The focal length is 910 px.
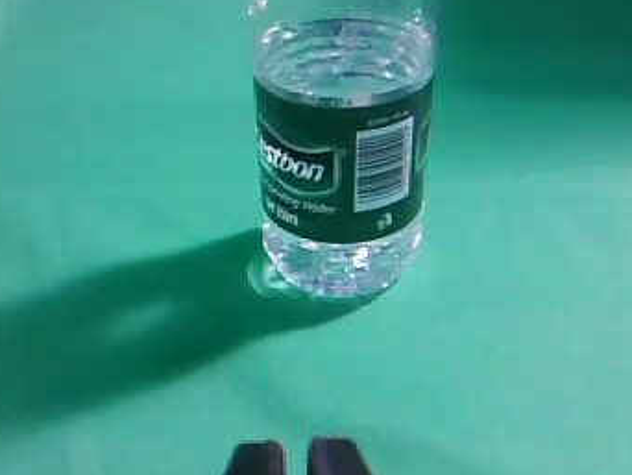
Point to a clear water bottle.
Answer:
(342, 100)

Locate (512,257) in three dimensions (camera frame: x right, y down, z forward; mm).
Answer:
(75, 8, 350)

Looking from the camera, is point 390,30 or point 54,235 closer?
point 390,30

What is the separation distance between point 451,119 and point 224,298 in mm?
156

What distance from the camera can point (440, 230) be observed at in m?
0.365

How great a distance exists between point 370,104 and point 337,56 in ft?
0.060

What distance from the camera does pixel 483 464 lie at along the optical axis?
276 mm

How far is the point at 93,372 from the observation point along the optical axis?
31.1 centimetres

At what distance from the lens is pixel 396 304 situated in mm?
333

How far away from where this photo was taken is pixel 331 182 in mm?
297

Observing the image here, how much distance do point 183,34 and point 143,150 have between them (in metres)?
0.118

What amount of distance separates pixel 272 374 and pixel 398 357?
44 mm

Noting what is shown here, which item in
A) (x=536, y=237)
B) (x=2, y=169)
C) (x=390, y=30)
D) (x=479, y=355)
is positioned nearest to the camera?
(x=390, y=30)

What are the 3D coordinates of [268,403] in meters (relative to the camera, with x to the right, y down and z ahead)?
(-0.016, 0.055, 0.297)

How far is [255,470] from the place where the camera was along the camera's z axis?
0.104 m

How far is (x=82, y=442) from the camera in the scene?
287 mm

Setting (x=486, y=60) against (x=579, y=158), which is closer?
(x=579, y=158)

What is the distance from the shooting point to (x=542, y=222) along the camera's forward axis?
1.204ft
